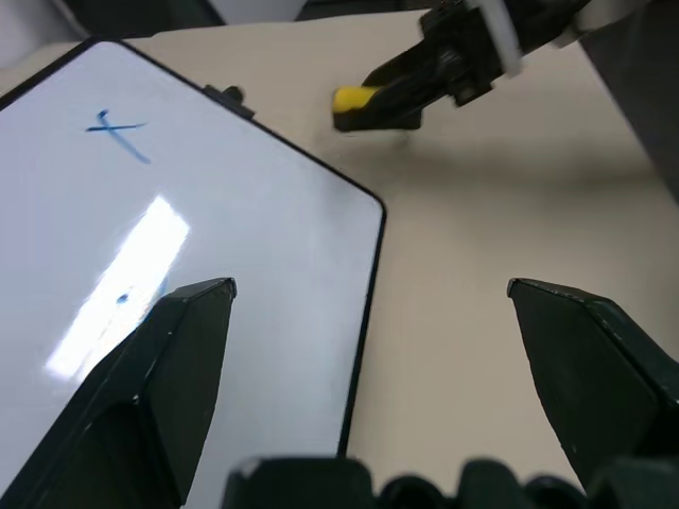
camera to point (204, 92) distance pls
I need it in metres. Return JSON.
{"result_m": 0.255}
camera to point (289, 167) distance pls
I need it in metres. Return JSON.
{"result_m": 0.262}
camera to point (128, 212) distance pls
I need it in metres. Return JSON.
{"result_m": 0.190}
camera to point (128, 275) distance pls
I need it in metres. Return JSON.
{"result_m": 0.176}
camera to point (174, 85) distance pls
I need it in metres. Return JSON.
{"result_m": 0.246}
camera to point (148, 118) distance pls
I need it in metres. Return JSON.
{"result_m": 0.223}
